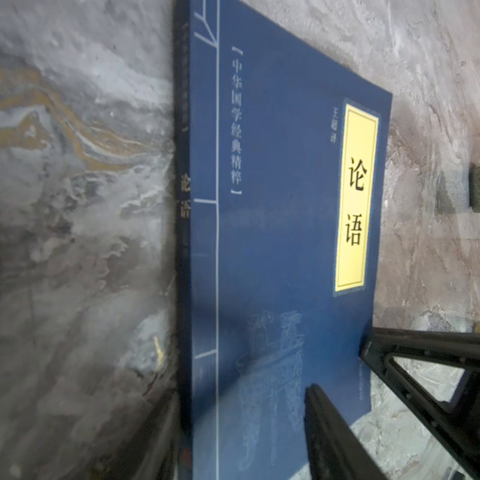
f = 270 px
Q1. what in-plane offset gets the end effector aligned with the navy book at pixel (273, 233) in the wrist cam view
[centimeters] No need to be exact. Use signs: + is left and up.
A1. -1, 4

Q2. what in-plane offset gets the end effector aligned with the smooth yellow label at pixel (355, 199) in the wrist cam view
[centimeters] No need to be exact. Count left and up as positive.
A2. -6, 4

Q3. How much approach distance remains between the fingertips and the navy book at pixel (273, 233) (centimeters)? No need to be exact.
A3. 4

